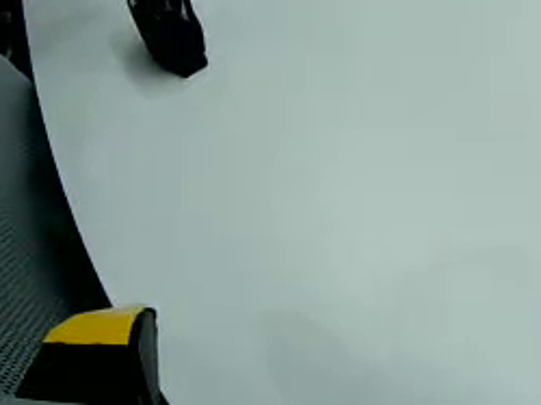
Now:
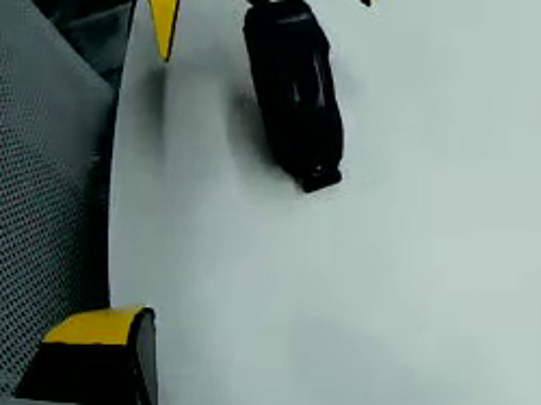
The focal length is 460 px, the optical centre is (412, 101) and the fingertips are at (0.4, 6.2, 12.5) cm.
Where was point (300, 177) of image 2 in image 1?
[176, 71]
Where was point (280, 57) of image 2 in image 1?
out of view
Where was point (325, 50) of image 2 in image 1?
out of view
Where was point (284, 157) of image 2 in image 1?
[162, 60]
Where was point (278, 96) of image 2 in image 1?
[152, 9]
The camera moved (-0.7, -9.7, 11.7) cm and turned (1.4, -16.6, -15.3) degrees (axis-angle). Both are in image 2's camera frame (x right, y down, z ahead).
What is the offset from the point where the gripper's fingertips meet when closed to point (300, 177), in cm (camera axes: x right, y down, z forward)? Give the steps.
Same point in image 1: (176, 71)
Lens distortion: too large to triangulate
Depth by eye ≈ 26.3 cm
Right of the camera ≈ -6.6 cm
Down from the camera ≈ 4.5 cm
From the fingertips = (right, down, depth) − fingertips = (-6.6, 4.5, 26.3) − (0.4, 6.2, 12.5) = (-7.0, -1.7, 13.8) cm
Would closing now pinch that exact spot? no
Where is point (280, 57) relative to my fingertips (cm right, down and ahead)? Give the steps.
Same point in image 1: out of view, so can't triangulate
Depth by eye ≈ 23.8 cm
Right of the camera ≈ -7.1 cm
Down from the camera ≈ -2.3 cm
From the fingertips = (right, down, depth) − fingertips = (-7.1, -2.3, 23.8) − (0.4, 6.2, 12.5) = (-7.5, -8.5, 11.3) cm
Would closing now pinch that exact spot? no
